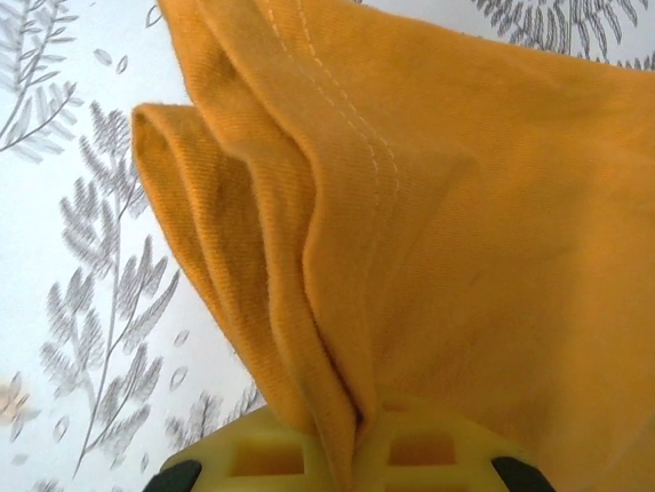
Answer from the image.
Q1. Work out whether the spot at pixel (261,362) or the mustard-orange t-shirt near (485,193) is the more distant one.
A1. mustard-orange t-shirt near (485,193)

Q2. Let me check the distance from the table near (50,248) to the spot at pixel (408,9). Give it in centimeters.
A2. 13

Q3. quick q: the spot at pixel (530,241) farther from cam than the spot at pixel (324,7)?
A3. Yes.

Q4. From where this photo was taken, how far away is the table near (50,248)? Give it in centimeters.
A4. 13

